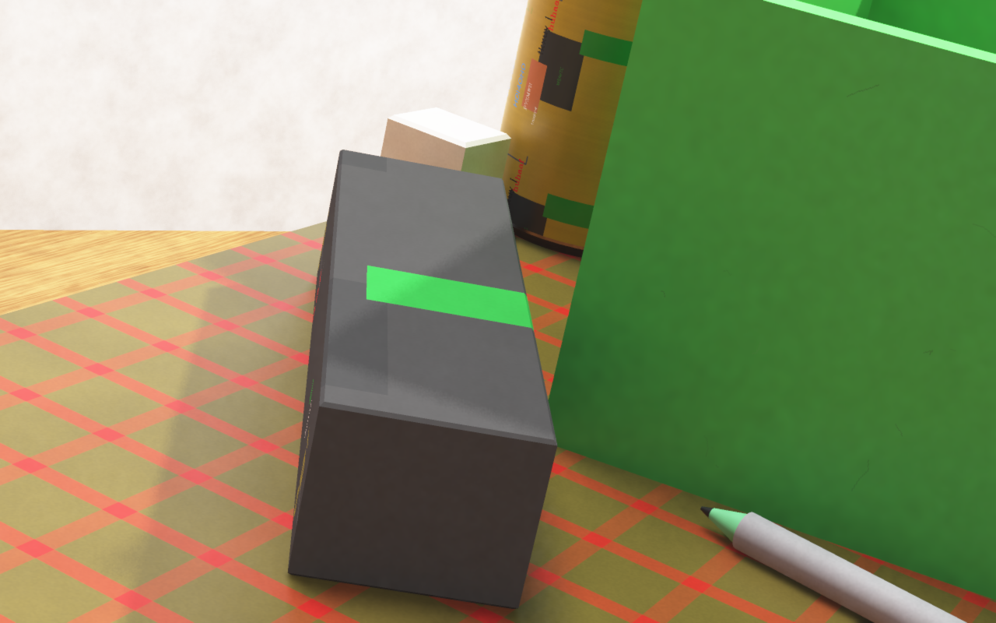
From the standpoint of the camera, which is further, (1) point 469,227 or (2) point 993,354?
(1) point 469,227

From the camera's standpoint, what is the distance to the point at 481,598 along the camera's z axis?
1.245 feet

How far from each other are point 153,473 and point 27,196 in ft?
8.719

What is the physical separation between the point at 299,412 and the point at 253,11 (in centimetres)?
266.5

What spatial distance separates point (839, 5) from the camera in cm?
62.2

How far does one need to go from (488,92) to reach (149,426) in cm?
295.4

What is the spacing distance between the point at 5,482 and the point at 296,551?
6.5 centimetres

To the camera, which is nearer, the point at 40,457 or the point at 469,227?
the point at 40,457

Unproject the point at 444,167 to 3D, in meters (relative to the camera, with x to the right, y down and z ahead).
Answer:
(-0.017, -0.046, 0.589)

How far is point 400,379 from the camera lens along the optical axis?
0.381 m

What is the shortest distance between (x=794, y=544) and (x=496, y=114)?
9.808ft

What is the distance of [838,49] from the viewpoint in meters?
0.413

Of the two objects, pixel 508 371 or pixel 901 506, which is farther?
pixel 901 506

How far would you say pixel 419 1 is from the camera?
3.198 m

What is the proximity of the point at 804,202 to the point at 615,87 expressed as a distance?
0.557ft

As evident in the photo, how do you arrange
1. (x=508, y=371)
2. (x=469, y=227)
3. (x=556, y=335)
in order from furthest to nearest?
(x=556, y=335), (x=469, y=227), (x=508, y=371)

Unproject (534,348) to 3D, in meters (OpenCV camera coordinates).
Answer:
(0.008, 0.008, 0.413)

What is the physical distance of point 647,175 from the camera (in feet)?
1.431

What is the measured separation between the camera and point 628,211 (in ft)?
1.444

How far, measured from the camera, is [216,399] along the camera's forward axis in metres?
0.447

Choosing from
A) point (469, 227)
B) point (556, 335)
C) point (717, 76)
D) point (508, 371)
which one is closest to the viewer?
point (508, 371)

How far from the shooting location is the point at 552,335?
536 millimetres

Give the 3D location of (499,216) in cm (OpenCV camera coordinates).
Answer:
(0.0, -2.5, 49.9)
